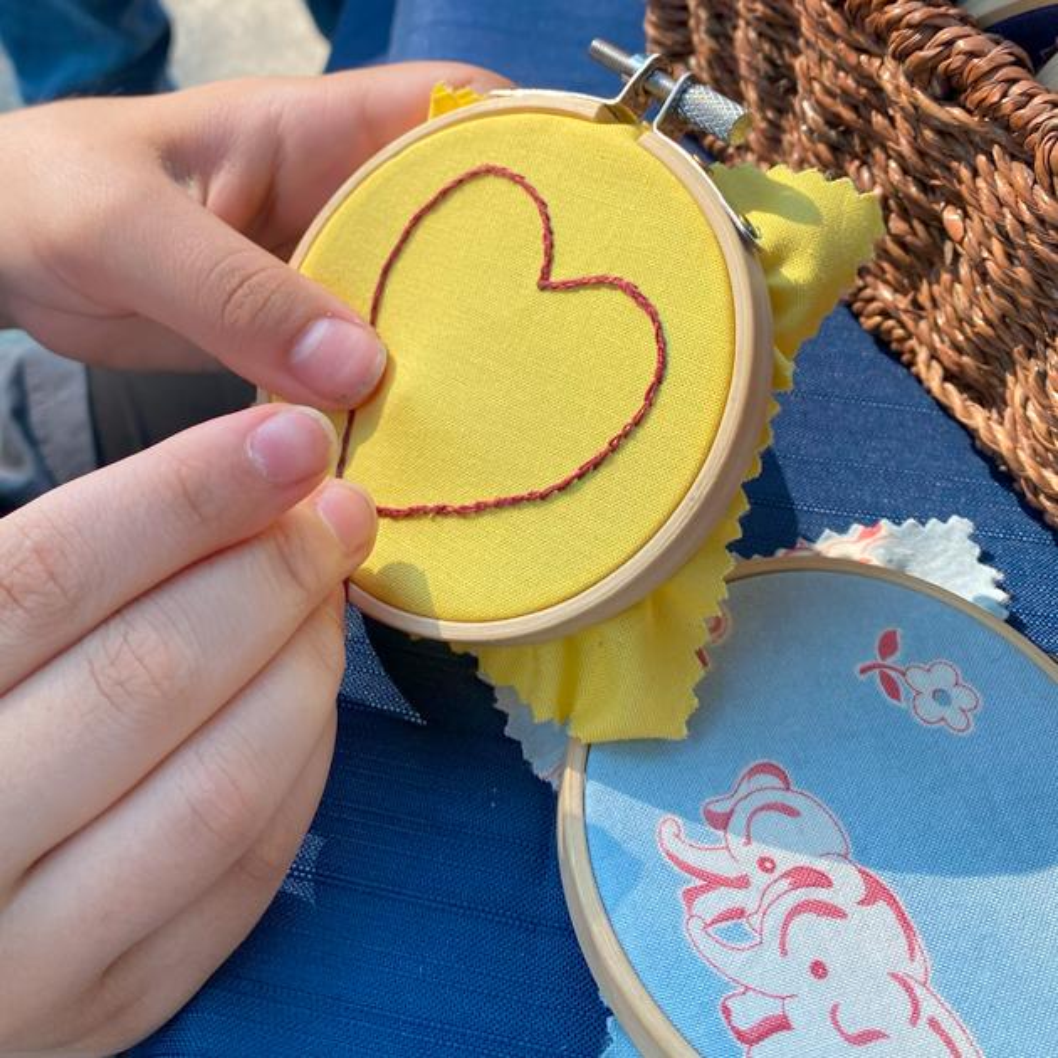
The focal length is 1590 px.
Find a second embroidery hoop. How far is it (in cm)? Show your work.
Location: (746, 346)
Endpoints: (590, 623), (645, 59)
Span in pixels = √((645 - 590)² + (623 - 59)²) = 567 px
Physical span ≈ 10.3 cm
Distance = focal length × physical span / span in pixels = 1590 × 10.3 / 567 = 28.9 cm
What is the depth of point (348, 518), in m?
0.29
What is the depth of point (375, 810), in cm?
32.1
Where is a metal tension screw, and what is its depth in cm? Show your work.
Location: (687, 99)
Endpoints: (591, 46), (746, 133)
Span in pixels = √((746 - 591)² + (133 - 46)²) = 178 px
Physical span ≈ 3.4 cm
Distance = focal length × physical span / span in pixels = 1590 × 3.4 / 178 = 30.4 cm
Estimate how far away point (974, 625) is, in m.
0.32
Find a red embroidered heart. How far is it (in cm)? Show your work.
Location: (543, 286)
Endpoints: (516, 504), (523, 178)
Span in pixels = √((523 - 516)² + (504 - 178)²) = 326 px
Physical span ≈ 6.0 cm
Distance = focal length × physical span / span in pixels = 1590 × 6.0 / 326 = 29.3 cm
